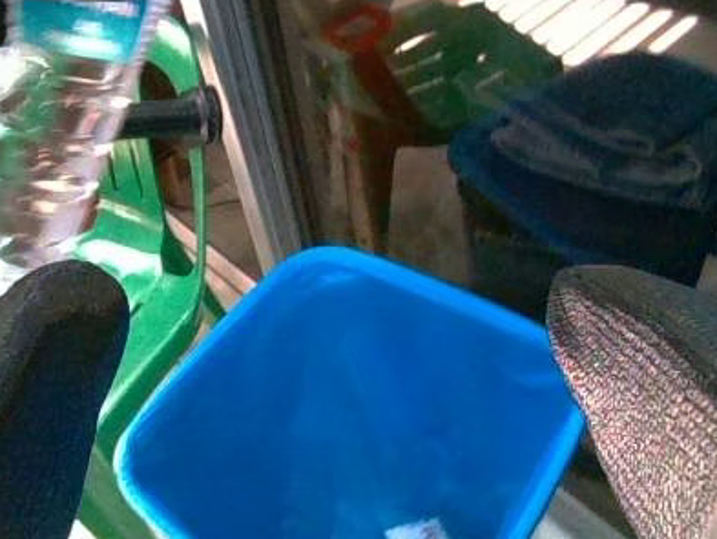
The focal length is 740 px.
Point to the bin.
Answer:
[250,413]

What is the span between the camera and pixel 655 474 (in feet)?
0.268

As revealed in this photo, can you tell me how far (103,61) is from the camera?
207 millimetres

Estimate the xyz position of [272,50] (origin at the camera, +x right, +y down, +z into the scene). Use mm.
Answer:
(-90, -226, 754)

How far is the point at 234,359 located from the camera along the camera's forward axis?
1.895 ft

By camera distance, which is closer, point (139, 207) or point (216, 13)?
point (216, 13)

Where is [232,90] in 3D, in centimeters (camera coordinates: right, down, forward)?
(-13.0, -18.2, 74.4)

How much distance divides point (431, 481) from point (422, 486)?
1.1 centimetres

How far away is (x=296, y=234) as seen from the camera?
895 millimetres

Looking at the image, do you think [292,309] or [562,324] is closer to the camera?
[562,324]

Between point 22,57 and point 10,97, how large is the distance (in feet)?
0.040

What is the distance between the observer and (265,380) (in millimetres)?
606

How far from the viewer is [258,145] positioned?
0.798 meters

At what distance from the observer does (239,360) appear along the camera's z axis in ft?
1.912

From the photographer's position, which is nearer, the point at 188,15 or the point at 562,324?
the point at 562,324

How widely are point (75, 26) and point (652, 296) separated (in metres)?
0.171

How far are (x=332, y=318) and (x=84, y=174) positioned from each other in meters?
0.422

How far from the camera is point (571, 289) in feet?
0.328
